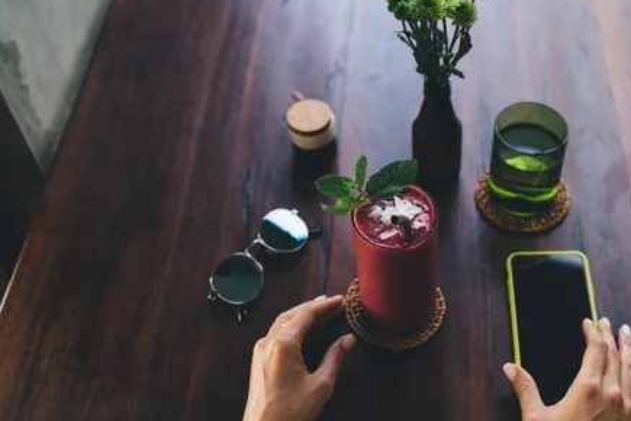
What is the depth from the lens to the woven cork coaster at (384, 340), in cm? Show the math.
Edges: (343, 307), (444, 318)
Actual size across the view: about 14.4 cm
Size in the image = sqrt((444 - 343)^2 + (318 - 307)^2) = 102 px
Focal length: about 720 px
Depth = focal length * actual size / size in the image = 720 * 14.4 / 102 = 101.6 cm
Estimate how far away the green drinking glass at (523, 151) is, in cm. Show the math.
Edges: (534, 102), (521, 215)
Actual size across the view: about 17.5 cm
Size in the image = sqrt((534 - 521)^2 + (215 - 102)^2) = 114 px
Depth = focal length * actual size / size in the image = 720 * 17.5 / 114 = 110.5 cm
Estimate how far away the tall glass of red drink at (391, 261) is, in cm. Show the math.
Edges: (409, 185), (421, 329)
Actual size across the view: about 17.9 cm
Size in the image = sqrt((421 - 409)^2 + (329 - 185)^2) = 144 px
Depth = focal length * actual size / size in the image = 720 * 17.9 / 144 = 89.5 cm
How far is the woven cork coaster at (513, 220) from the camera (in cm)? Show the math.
Edges: (474, 194), (570, 205)
Actual size across the view: about 15.3 cm
Size in the image = sqrt((570 - 474)^2 + (205 - 194)^2) = 97 px
Depth = focal length * actual size / size in the image = 720 * 15.3 / 97 = 113.6 cm
